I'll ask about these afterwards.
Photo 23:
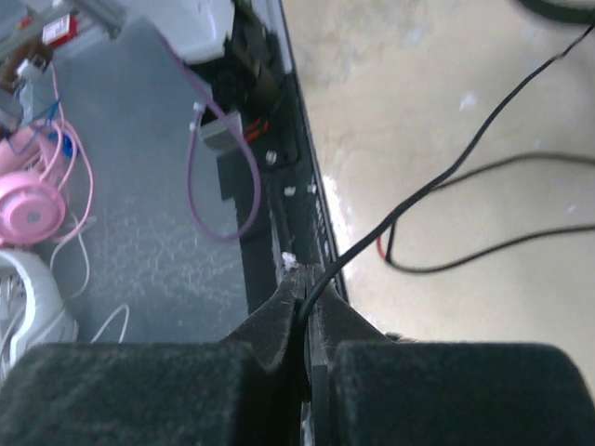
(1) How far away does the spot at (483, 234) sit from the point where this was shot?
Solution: 39.4 cm
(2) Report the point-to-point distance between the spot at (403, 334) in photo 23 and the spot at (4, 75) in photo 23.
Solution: 74.6 cm
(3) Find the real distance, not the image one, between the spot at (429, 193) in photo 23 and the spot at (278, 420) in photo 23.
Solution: 40.0 cm
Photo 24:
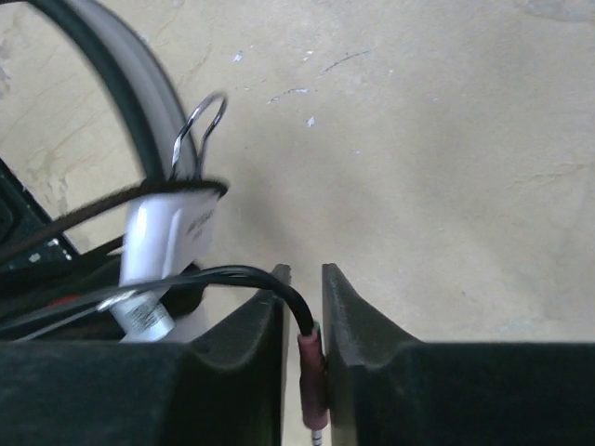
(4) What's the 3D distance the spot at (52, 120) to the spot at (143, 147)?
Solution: 29.7 cm
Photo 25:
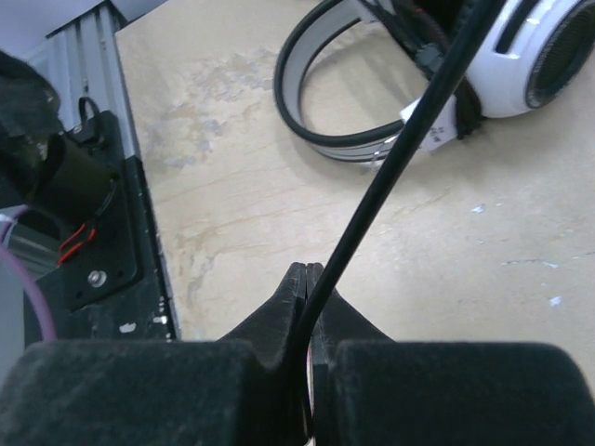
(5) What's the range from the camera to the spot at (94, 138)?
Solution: 39.5 cm
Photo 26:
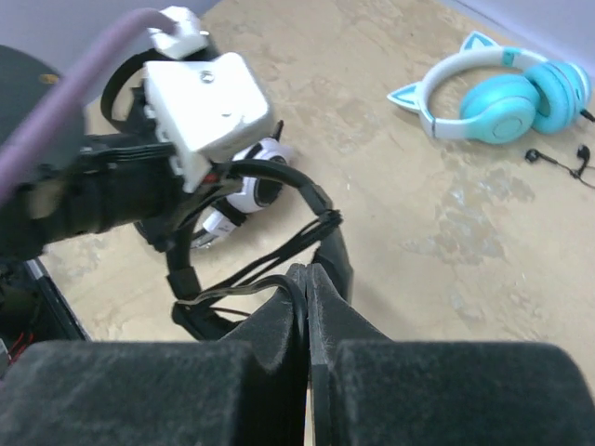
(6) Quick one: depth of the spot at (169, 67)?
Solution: 20.0 cm
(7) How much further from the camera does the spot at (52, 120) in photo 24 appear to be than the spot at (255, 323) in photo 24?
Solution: 26.8 cm
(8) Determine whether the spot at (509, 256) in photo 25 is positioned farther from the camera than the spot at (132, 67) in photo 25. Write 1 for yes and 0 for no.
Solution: 0
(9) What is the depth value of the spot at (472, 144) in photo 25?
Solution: 28.2 cm
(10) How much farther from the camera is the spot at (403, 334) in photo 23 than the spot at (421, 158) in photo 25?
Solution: 11.4 cm
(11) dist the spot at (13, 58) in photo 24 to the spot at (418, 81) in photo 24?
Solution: 34.7 cm
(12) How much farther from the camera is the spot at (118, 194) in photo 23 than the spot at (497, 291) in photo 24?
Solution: 36.1 cm
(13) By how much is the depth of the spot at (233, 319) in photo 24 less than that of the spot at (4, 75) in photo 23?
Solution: 58.9 cm
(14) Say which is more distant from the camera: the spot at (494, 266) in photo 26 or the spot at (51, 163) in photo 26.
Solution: the spot at (494, 266) in photo 26
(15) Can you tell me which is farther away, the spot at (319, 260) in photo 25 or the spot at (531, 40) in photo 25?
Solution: the spot at (319, 260) in photo 25
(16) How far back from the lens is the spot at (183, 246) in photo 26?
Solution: 34.3 cm
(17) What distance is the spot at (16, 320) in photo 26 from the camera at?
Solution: 50.7 cm
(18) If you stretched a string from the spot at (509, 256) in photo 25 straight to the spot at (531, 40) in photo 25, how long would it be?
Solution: 12.3 cm
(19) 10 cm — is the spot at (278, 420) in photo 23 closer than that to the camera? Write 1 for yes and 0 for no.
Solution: 1
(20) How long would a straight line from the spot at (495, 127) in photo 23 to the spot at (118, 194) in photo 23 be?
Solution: 51.7 cm
